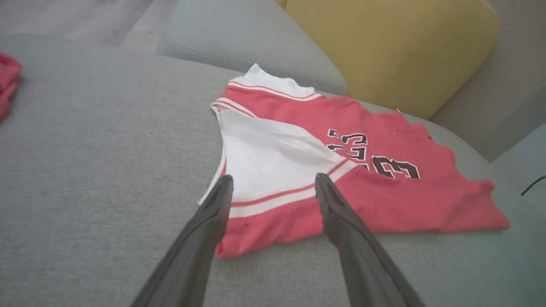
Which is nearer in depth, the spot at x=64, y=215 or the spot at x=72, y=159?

The spot at x=64, y=215.

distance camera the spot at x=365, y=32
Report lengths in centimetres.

67.2cm.

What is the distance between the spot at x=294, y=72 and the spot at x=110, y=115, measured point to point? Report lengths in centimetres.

47.5cm.

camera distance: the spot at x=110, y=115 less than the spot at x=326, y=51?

Yes.

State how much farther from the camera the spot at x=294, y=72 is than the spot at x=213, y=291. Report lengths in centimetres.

43.3cm.

